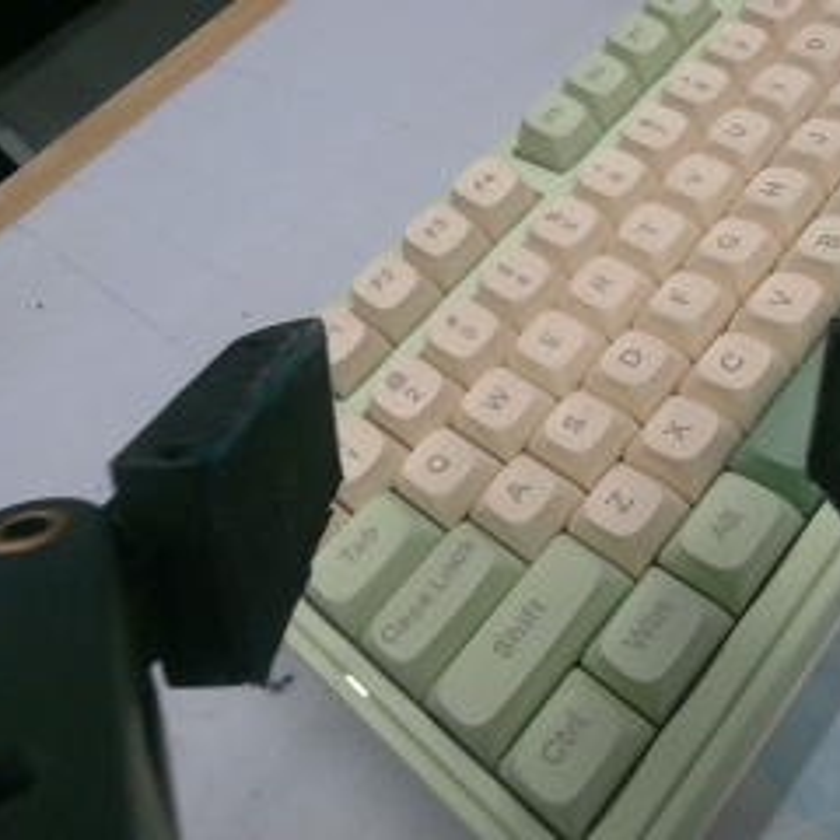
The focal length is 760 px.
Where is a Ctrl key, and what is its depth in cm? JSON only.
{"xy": [575, 754], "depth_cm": 12.3}
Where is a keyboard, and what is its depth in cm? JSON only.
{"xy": [796, 162], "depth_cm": 18.4}
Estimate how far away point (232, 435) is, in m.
0.078
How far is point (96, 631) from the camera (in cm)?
6.1
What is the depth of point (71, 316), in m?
0.288
